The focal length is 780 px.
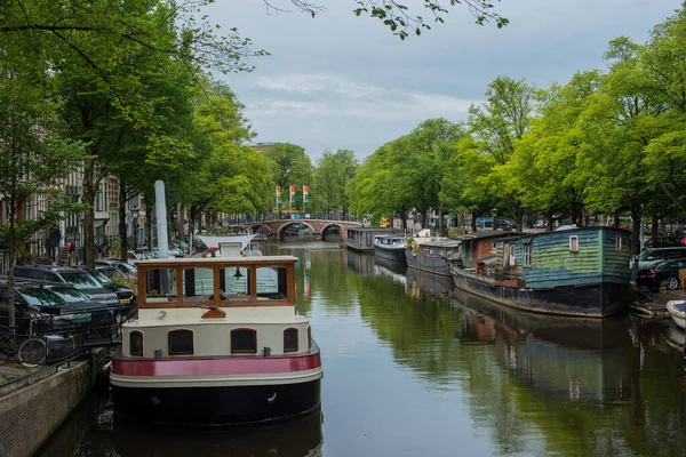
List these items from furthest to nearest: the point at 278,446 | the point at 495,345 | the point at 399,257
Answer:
the point at 399,257 > the point at 495,345 > the point at 278,446

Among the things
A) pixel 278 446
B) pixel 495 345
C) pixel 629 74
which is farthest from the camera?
pixel 629 74

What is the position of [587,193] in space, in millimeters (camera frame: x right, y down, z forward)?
(12912, -1845, 41312)

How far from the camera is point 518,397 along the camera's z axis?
64.1 feet

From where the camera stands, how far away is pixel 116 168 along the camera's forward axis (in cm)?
3125

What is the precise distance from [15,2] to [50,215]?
26.3ft

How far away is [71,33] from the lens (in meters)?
13.5

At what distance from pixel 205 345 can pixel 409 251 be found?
1971 inches

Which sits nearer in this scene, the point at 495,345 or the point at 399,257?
the point at 495,345

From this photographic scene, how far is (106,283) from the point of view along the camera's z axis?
1169 inches

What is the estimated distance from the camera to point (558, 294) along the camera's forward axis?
106 feet

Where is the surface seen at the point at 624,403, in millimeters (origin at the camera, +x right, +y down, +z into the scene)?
(6659, 4147, 18453)

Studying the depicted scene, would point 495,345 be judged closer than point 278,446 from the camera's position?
No

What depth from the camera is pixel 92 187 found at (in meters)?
31.2

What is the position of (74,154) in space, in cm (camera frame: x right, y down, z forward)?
(-654, -180, 1905)

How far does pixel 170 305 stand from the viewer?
56.0 feet

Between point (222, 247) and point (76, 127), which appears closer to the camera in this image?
point (222, 247)

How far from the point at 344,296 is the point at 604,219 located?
38257mm

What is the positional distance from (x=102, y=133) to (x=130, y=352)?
16.0 metres

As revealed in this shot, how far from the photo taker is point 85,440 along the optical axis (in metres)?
16.2

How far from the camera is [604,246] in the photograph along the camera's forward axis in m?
30.5

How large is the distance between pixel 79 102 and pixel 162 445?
17.9 metres

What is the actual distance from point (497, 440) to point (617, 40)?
89.2 ft
